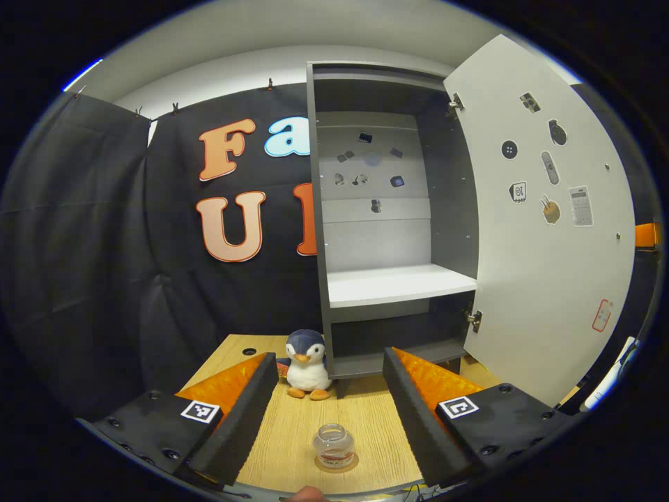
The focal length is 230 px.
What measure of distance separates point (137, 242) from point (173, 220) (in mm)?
214

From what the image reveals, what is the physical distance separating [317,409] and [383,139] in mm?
968

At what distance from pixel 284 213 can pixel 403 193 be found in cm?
46.3

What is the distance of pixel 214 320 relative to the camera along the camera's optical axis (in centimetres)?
90.0

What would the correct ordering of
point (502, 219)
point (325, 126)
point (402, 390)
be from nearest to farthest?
point (402, 390)
point (502, 219)
point (325, 126)

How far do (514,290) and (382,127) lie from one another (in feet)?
2.31

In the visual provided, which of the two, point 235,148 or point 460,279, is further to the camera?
point 235,148

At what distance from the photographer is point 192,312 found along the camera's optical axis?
2.819ft

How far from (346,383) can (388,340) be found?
187 mm

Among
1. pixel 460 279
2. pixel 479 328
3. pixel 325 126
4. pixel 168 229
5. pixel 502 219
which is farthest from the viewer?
pixel 168 229

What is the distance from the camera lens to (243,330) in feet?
2.93

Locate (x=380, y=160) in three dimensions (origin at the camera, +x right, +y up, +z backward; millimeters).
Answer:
(158, 344, -683)

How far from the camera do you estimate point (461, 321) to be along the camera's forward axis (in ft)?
1.68

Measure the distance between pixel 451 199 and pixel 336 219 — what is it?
1.156 feet

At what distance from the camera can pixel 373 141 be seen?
2.224 feet

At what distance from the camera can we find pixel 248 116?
83.5 centimetres

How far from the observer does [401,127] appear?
671 millimetres

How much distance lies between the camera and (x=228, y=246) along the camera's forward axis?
33.80 inches

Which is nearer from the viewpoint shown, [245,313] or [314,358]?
[314,358]

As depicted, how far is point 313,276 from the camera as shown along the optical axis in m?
0.88

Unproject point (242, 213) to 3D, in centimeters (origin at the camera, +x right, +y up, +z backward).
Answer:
(-38.0, 18.0, -85.3)

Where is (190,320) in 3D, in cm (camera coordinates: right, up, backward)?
(-68.2, -37.6, -85.4)

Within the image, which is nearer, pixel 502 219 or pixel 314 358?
pixel 502 219
